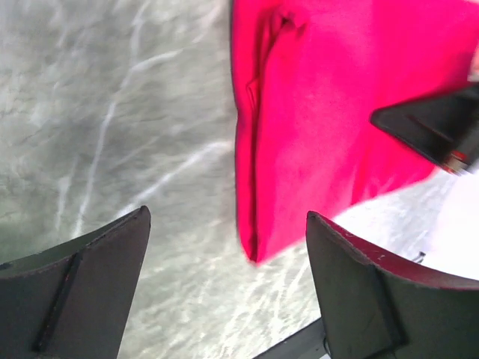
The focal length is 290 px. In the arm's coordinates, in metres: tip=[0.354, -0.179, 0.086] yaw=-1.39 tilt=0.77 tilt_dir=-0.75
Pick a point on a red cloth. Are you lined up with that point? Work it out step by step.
Red cloth: pixel (318, 63)
Where the gripper would land if lowered vertically: (166, 170)
Offset right in the image ≈ 0.122 m
Offset up in the image ≈ 0.065 m
Image right, in the arm's axes = (cos(yaw), sin(yaw)) = (cos(-1.39), sin(-1.39)) = (0.180, -0.984)
Image up, in the arm's axes = (-sin(yaw), cos(yaw)) = (0.984, 0.180)
Move = offset right × image right + offset up × image up = 0.122 × (0.180, -0.984) + 0.065 × (0.984, 0.180) = (0.086, -0.108) m
New position = tip + move = (0.354, -0.179) + (0.086, -0.108) = (0.440, -0.287) m
Length of the move = √(0.086² + (-0.108)²) = 0.138 m
Lined up (within 0.02 m)? 0.138 ≥ 0.02, so no
